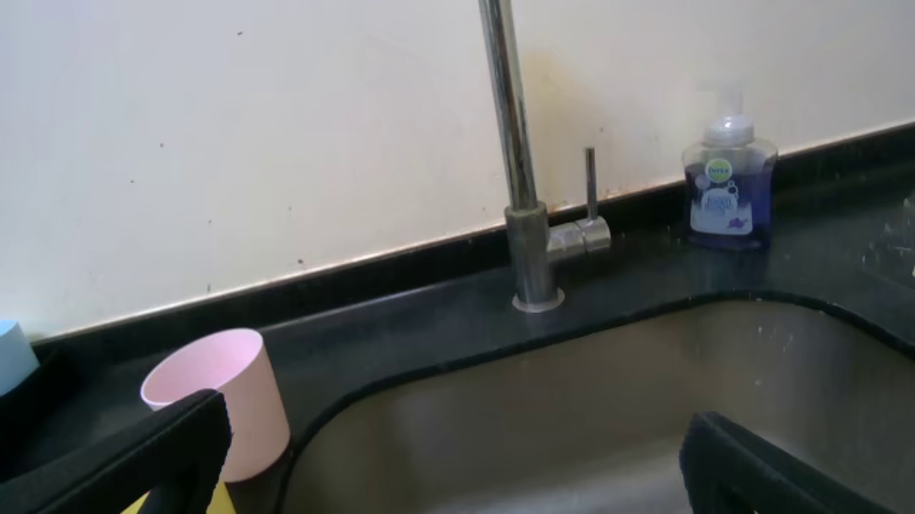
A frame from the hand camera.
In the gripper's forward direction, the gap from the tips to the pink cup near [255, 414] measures 149 mm.
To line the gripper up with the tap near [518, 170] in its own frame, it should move 48 mm right and 46 mm down.
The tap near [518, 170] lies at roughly 404 mm from the camera.
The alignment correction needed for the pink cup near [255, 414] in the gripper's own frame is 134 mm left and 157 mm down.
